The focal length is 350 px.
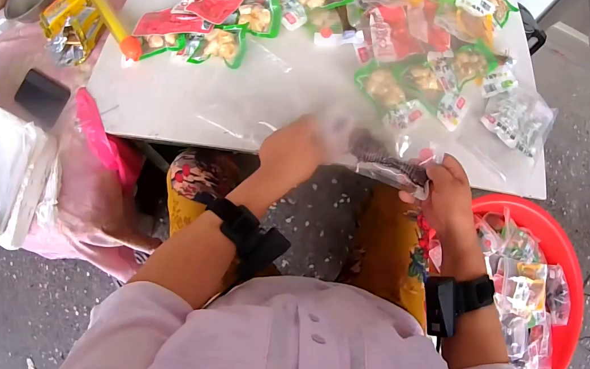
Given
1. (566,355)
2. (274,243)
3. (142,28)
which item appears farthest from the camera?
(566,355)

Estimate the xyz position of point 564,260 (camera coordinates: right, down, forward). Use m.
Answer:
(0.759, 0.217, 0.743)

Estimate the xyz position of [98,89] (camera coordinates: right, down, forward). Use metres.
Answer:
(-0.329, -0.156, 0.494)

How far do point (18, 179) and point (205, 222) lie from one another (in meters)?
0.40

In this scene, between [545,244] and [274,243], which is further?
[545,244]

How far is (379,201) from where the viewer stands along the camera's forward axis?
20.13 inches

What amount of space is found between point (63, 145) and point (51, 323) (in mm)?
694

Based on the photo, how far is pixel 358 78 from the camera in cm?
48.8

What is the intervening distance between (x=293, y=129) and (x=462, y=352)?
0.34 metres

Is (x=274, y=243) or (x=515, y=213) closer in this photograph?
(x=274, y=243)

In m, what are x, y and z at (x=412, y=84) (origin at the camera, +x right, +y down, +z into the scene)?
(0.176, -0.153, 0.489)

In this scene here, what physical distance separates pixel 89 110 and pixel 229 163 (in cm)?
25.8

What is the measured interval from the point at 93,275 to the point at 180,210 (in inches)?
24.60

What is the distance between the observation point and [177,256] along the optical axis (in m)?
0.31

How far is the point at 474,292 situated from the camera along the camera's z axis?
0.34 meters

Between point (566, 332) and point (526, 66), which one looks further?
point (566, 332)

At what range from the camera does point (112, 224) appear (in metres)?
0.56

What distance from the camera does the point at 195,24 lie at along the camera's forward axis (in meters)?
0.49

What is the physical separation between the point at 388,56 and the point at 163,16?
37.2cm

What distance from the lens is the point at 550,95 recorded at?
1.09 metres

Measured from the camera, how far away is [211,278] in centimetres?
32.7

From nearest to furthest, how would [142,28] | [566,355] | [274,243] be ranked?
[274,243] < [142,28] < [566,355]

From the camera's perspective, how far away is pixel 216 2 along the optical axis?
517 mm
